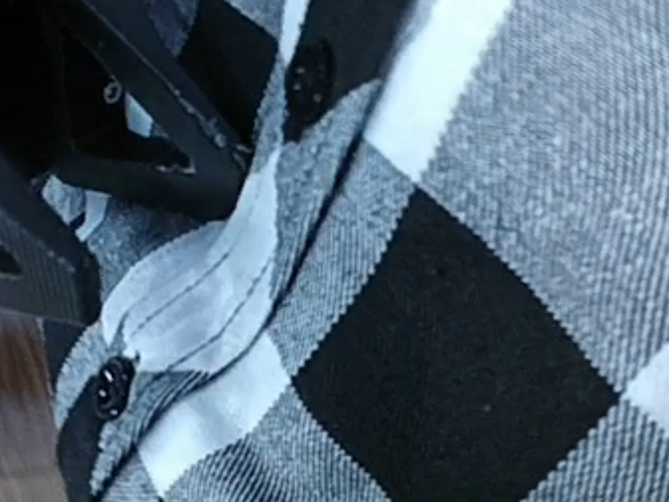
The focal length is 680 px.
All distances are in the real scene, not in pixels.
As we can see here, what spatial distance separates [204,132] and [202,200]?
0.050 feet

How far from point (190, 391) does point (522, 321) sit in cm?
6.7

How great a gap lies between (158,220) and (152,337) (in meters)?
0.030

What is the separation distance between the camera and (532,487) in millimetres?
77

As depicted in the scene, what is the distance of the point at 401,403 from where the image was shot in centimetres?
9.0

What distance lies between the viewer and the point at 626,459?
0.070m

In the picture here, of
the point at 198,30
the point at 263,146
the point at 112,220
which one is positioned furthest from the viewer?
the point at 112,220

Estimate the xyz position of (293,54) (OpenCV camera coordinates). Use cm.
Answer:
(-0.7, -3.3, 11.2)

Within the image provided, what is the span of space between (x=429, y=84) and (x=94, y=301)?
0.200ft

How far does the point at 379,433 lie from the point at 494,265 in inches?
1.15

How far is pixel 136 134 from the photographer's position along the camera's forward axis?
157 mm

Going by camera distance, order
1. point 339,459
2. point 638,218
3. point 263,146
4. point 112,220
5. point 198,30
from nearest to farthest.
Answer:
1. point 638,218
2. point 339,459
3. point 263,146
4. point 198,30
5. point 112,220

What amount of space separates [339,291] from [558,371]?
1.39 inches

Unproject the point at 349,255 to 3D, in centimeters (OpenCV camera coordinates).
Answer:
(0.2, 0.1, 9.7)

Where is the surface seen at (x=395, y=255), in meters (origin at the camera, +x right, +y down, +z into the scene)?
(0.008, 0.001, 0.092)

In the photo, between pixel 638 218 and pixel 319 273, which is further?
pixel 319 273

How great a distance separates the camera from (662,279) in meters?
0.067

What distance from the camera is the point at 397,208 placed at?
91mm

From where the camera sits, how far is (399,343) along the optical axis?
0.298ft

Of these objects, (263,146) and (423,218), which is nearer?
(423,218)

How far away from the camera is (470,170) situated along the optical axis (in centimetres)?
8.3

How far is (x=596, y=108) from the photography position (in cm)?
7.2

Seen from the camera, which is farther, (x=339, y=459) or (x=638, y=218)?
(x=339, y=459)
